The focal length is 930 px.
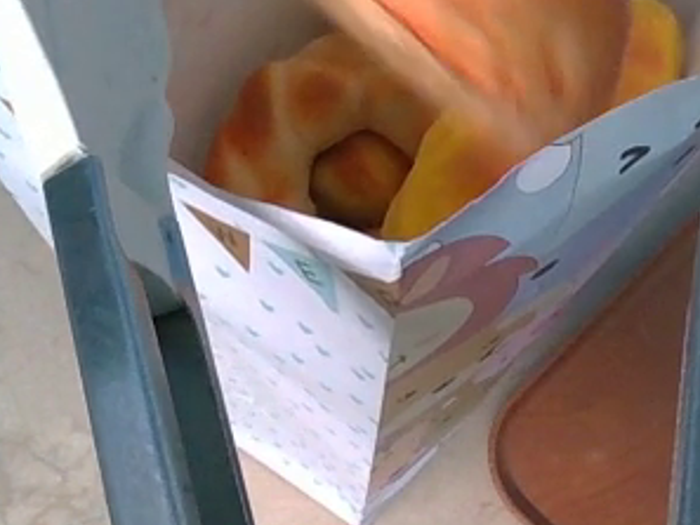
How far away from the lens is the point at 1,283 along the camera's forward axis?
1.339ft

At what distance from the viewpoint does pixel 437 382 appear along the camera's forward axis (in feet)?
0.661

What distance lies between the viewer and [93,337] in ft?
0.298

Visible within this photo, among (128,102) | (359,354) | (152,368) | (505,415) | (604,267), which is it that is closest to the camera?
(152,368)

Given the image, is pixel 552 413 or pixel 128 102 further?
pixel 552 413

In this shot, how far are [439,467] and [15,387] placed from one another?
6.95 inches

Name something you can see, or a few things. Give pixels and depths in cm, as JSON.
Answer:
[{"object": "paper bag", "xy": [333, 377], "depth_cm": 19.2}]

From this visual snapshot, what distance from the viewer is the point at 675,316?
0.395 metres

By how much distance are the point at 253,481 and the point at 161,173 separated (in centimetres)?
27.8

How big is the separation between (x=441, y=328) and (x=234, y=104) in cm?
17.5

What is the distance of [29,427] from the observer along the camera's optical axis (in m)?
0.383

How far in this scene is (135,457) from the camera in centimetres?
8.5

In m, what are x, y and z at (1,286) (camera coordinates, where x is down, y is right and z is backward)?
(0.011, -0.146, -0.408)

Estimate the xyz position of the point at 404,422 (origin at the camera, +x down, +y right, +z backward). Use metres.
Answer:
(0.039, 0.013, -0.221)

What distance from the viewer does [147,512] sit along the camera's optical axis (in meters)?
0.082

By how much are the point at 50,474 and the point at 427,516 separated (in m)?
0.151

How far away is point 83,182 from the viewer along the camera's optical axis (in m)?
0.099

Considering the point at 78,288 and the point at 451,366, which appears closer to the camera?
the point at 78,288
